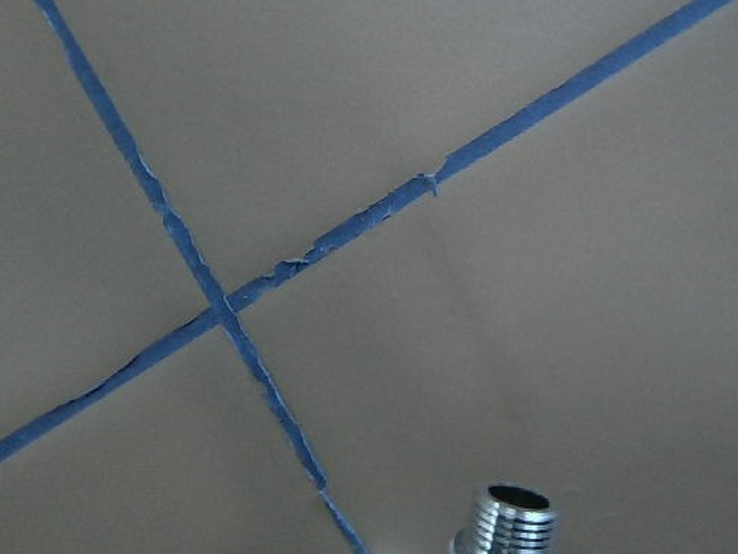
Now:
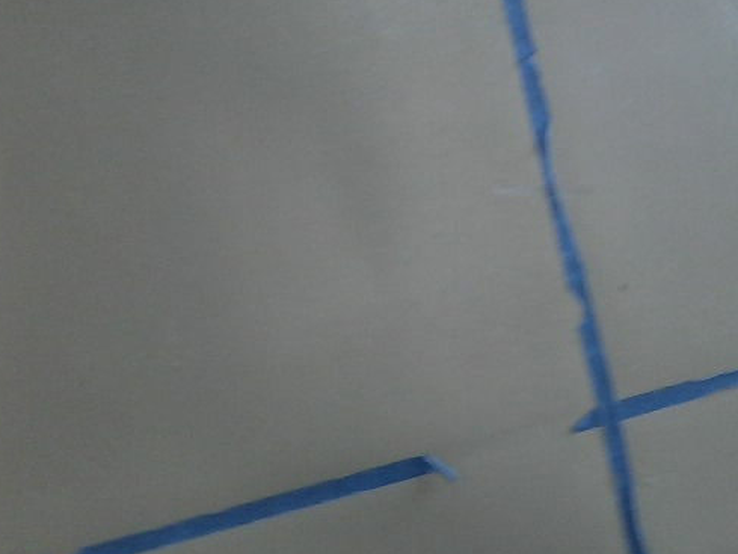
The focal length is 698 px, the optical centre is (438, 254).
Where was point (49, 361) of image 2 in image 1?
[371, 10]
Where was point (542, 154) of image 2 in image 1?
out of view
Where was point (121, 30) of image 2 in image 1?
out of view
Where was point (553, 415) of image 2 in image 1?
out of view
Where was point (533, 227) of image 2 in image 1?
out of view
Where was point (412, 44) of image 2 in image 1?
out of view
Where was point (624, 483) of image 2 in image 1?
out of view
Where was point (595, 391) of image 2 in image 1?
out of view
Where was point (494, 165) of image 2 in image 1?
out of view
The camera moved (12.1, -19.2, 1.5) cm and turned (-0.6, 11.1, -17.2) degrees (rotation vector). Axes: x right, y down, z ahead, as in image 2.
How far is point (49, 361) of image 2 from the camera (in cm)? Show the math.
Same point in image 1: (371, 10)
Lens distortion: small
Without the rotation = (371, 10) rotated by (0.6, -11.1, 17.2) degrees = (312, -35)
Disparity in y = -35 - 361 = -396 px
Pixels from centre = -35 - 254 = -289 px
Depth = (focal length × move down - pixels from centre × move ahead) / disparity = (698 × (-19.2) - (-289) × 1.5) / (-396) = (-13401.6 - (-433.5)) / (-396) = -12968.1 / (-396) = 32.7 cm
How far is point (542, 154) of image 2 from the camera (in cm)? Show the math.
Same point in image 1: out of view, so can't triangulate
Estimated depth ≈ 34.0 cm
